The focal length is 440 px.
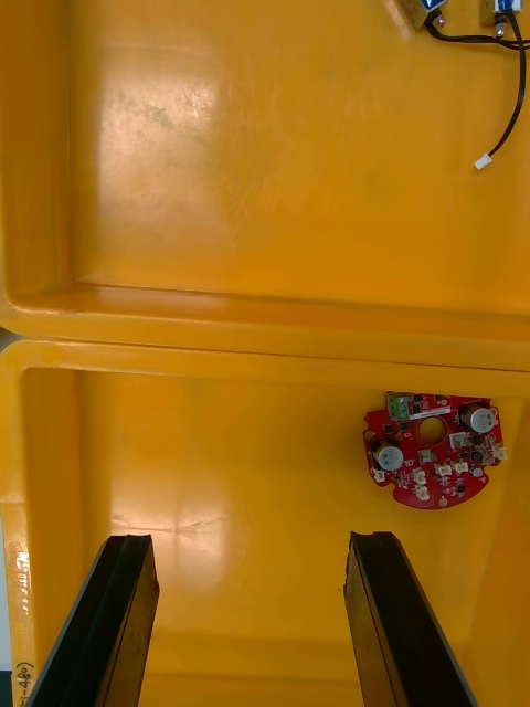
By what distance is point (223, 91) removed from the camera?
0.246 m

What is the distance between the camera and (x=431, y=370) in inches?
8.61

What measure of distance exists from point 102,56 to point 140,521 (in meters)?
0.299

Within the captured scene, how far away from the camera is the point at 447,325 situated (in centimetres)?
24.1

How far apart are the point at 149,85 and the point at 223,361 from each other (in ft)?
0.541

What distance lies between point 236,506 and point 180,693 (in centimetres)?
16.7

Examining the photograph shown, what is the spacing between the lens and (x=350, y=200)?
0.856 ft

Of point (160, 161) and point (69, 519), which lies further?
point (69, 519)

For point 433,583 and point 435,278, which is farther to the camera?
point 433,583

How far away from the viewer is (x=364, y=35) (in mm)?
240

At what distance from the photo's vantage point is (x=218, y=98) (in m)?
0.247

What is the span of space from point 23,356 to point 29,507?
90mm

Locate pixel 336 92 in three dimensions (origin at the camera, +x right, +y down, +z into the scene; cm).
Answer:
(4.7, -14.4, 24.7)

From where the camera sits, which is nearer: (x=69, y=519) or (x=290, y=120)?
(x=290, y=120)

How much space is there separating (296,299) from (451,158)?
0.406ft

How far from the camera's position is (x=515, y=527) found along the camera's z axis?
298mm

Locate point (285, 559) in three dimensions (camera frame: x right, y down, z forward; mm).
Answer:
(23, 160, 320)

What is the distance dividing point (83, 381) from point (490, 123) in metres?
0.297

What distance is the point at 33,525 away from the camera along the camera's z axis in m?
0.246

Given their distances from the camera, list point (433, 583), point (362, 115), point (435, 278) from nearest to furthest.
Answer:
point (362, 115) < point (435, 278) < point (433, 583)

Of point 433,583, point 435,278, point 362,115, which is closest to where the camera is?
point 362,115

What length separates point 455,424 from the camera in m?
0.288

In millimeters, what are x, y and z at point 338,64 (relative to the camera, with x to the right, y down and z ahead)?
(48, -158, 243)
